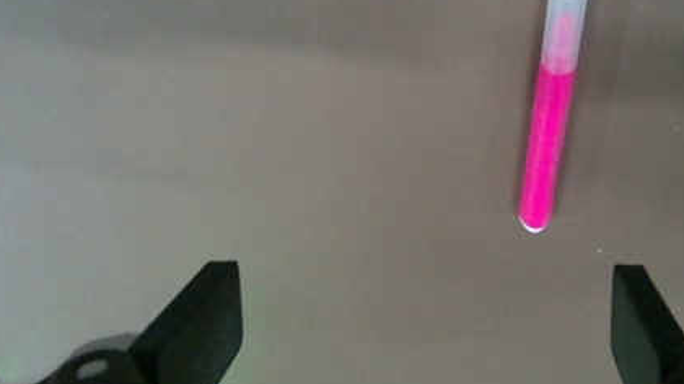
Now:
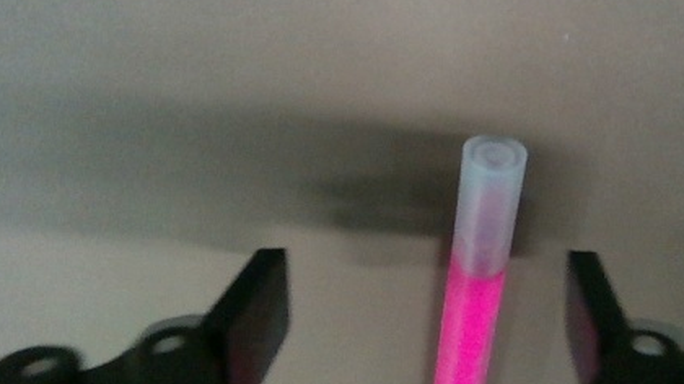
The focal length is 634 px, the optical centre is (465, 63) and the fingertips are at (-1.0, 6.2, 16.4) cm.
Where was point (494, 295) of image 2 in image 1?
[569, 87]
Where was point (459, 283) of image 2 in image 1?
[546, 79]
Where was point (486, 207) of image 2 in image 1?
[564, 26]
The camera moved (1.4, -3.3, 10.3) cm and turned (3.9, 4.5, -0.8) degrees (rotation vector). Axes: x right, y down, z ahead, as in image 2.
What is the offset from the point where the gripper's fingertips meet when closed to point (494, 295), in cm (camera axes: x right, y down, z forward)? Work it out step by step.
Match in image 1: (569, 87)
Lens distortion: small
Corrected for the turn = (569, 87) rotated by (-3.9, -4.5, 0.8) degrees = (518, 131)
Shift in y = 131 - 295 = -164 px
Pixels from centre = 131 - 63 = 68 px
Depth = (focal length * move down - pixels from centre * move ahead) / shift = (634 * (-3.3) - 68 * 10.3) / (-164) = (-2092.2 - 700.4) / (-164) = -2792.6 / (-164) = 17.0 cm
Right of the camera = (x - centre x) * depth / focal length = (494 - 465) * 17.0 / 634 = 0.8 cm
Down from the camera = (y - centre y) * depth / focal length = (295 - 63) * 17.0 / 634 = 6.2 cm
Offset = (right, down, depth) - fingertips = (0.8, 6.2, 17.0) - (-1.0, 6.2, 16.4) = (1.8, 0.0, 0.6) cm
Is that point where the fingertips would close? maybe
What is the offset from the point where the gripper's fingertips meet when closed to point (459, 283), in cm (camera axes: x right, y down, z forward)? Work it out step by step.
Match in image 1: (546, 79)
Lens distortion: small
Corrected for the turn = (546, 79) rotated by (-3.9, -4.5, 0.8) degrees = (495, 123)
Shift in y = 123 - 283 = -160 px
Pixels from centre = 123 - 63 = 60 px
Depth = (focal length * move down - pixels from centre * move ahead) / shift = (634 * (-3.3) - 60 * 10.3) / (-160) = (-2092.2 - 618) / (-160) = -2710.2 / (-160) = 16.9 cm
Right of the camera = (x - centre x) * depth / focal length = (459 - 465) * 16.9 / 634 = -0.2 cm
Down from the camera = (y - centre y) * depth / focal length = (283 - 63) * 16.9 / 634 = 5.9 cm
Offset = (right, down, depth) - fingertips = (-0.2, 5.9, 16.9) - (-1.0, 6.2, 16.4) = (0.8, -0.3, 0.5) cm
Is that point where the fingertips would close? maybe
